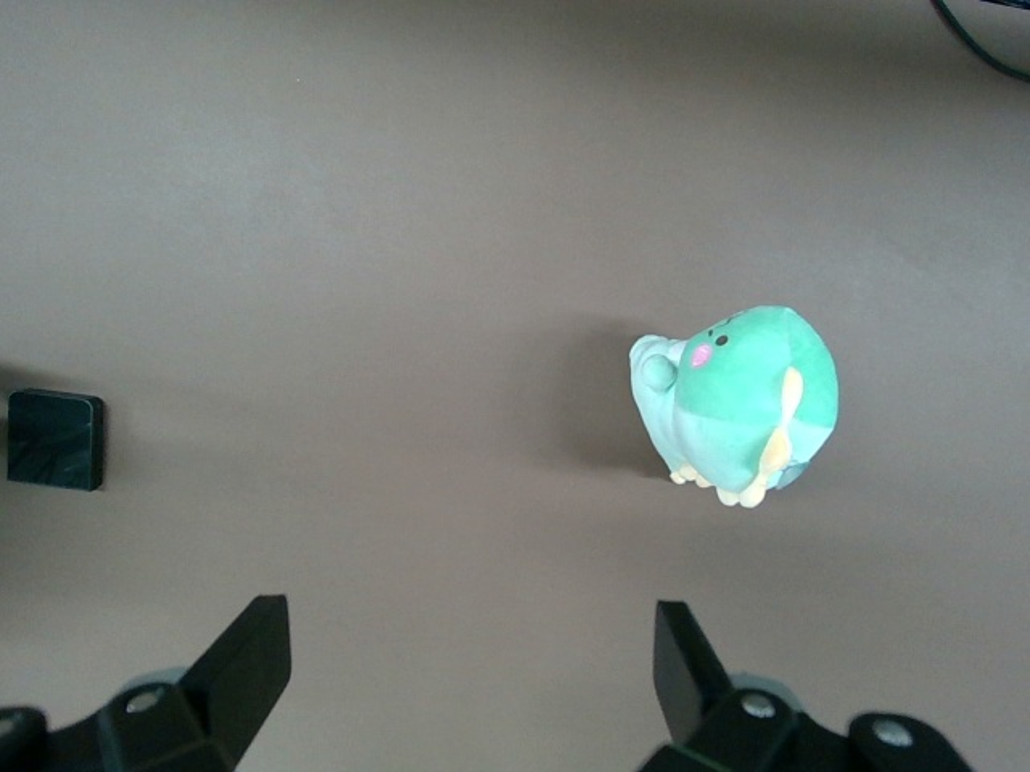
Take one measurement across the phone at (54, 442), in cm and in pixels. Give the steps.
Actual span ≈ 8.6 cm
Edge pixels: (53, 487), (57, 392)
Apparent span = √((57 - 53)² + (487 - 392)²) = 95 px
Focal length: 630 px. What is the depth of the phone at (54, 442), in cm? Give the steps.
Distance from the camera = focal length · actual span / apparent span = 630 · 8.6 / 95 = 57.0 cm
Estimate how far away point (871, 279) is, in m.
0.55
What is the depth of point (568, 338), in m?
0.55
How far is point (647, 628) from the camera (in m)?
0.59
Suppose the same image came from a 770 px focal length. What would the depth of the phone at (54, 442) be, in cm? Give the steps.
Distance from the camera = focal length · actual span / apparent span = 770 · 8.6 / 95 = 69.7 cm
